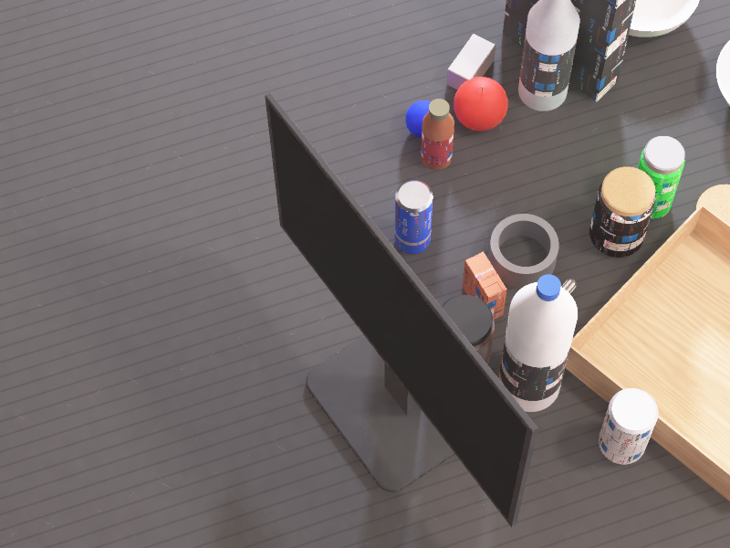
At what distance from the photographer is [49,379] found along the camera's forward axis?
2.320 metres

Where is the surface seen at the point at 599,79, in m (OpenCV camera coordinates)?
(0.357, -0.295, 2.470)

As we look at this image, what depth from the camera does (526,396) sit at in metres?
2.244

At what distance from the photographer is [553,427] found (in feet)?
7.476

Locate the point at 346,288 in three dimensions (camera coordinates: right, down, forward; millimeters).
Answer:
(-25, 19, 2145)

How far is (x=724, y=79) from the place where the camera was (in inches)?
98.76

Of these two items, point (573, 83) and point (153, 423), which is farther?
point (573, 83)

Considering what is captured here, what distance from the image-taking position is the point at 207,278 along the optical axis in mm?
2391

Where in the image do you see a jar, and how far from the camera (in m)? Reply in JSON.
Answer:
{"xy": [622, 212], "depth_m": 2.282}

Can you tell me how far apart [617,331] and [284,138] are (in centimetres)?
62.2

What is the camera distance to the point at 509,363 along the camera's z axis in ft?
7.192

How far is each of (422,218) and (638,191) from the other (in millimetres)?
306

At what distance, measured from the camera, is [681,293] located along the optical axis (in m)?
2.368

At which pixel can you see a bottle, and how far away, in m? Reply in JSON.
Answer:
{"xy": [437, 135], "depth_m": 2.383}

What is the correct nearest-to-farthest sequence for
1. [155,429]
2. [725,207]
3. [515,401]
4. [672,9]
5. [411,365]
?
[515,401] < [411,365] < [155,429] < [725,207] < [672,9]

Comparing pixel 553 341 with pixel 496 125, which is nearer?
pixel 553 341

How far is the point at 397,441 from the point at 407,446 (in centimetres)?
1.5

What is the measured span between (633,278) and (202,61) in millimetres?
769

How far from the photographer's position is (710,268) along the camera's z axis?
2386 mm
